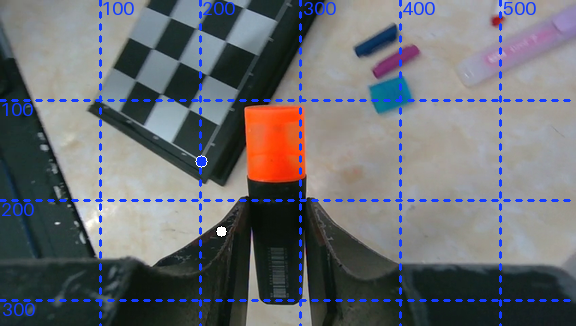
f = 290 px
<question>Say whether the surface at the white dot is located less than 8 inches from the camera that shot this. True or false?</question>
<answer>True.</answer>
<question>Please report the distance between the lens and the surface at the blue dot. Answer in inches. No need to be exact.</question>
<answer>10</answer>
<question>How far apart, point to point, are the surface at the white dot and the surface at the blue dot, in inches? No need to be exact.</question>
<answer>7</answer>
